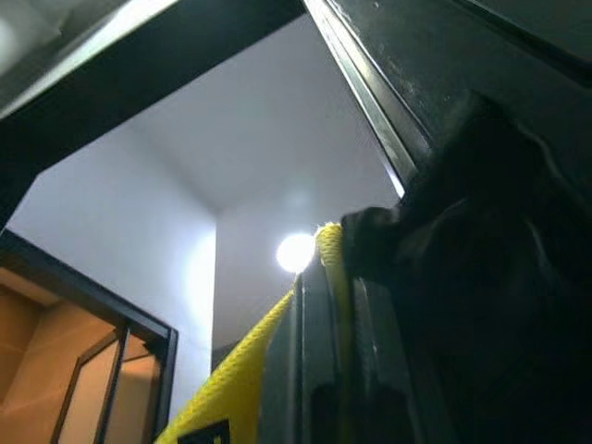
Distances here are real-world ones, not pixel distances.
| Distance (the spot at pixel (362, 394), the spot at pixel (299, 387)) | 0.4 inches |
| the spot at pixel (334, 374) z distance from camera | 2.6 inches |
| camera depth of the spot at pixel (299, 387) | 2.6 inches |
